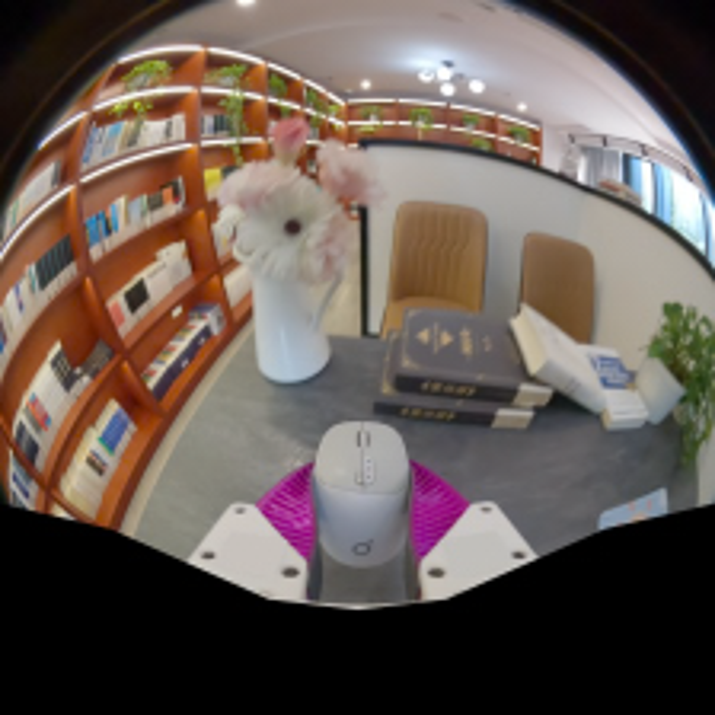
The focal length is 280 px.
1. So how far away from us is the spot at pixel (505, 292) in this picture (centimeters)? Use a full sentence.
The distance from the camera to the spot at pixel (505, 292) is 128.4cm.
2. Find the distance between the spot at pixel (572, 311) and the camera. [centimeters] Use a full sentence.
Relative to the camera, the spot at pixel (572, 311) sits at a depth of 84.0cm.
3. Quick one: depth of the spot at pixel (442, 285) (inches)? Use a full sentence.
The spot at pixel (442, 285) appears at a camera distance of 46.4in.
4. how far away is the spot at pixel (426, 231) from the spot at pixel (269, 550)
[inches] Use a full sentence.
The direct distance between the spot at pixel (269, 550) and the spot at pixel (426, 231) works out to 47.6in.
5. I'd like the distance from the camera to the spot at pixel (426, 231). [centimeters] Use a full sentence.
Measured from the camera, the spot at pixel (426, 231) is 107.7cm away.
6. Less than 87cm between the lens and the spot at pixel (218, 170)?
no
